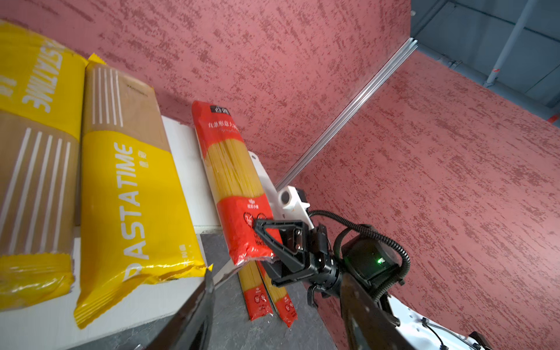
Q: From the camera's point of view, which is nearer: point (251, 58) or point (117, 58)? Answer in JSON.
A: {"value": "point (117, 58)"}
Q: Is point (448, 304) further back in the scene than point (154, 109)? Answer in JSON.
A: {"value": true}
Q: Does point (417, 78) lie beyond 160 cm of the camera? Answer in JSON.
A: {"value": false}
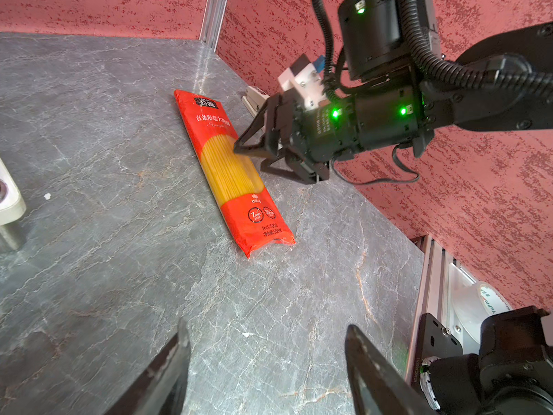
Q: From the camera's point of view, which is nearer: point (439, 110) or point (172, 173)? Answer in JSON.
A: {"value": "point (439, 110)"}
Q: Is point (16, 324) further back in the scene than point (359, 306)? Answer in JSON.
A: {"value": false}
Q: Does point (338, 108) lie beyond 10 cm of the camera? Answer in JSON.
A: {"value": true}
